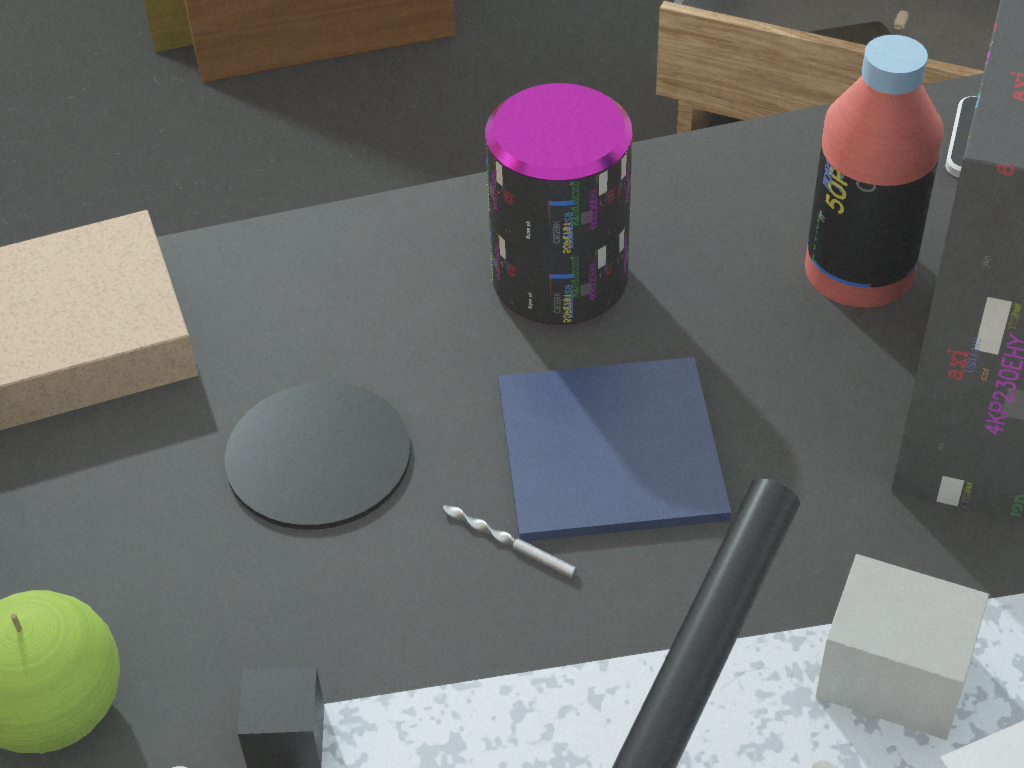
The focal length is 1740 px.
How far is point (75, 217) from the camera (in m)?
2.080
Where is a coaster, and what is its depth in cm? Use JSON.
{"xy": [317, 455], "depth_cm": 87.1}
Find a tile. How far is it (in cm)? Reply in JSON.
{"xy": [611, 449], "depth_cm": 86.4}
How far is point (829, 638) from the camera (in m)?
0.740
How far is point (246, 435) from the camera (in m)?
0.881
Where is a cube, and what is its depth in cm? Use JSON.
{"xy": [281, 718], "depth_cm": 73.8}
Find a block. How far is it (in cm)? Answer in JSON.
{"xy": [901, 646], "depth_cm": 73.6}
